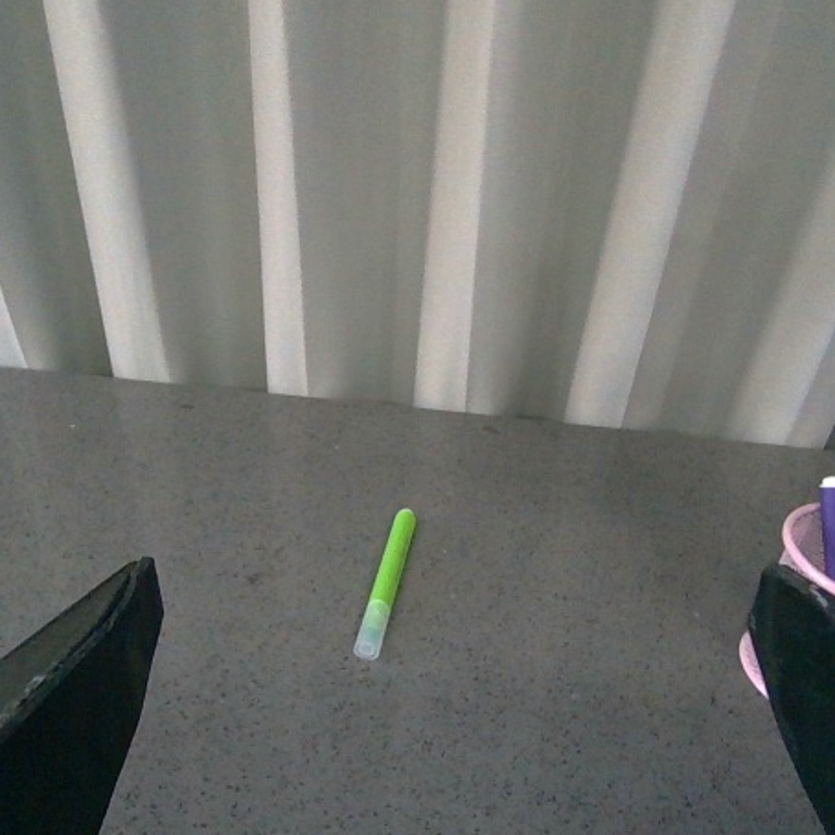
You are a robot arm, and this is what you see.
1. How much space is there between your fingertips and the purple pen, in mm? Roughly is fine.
About 396 mm.
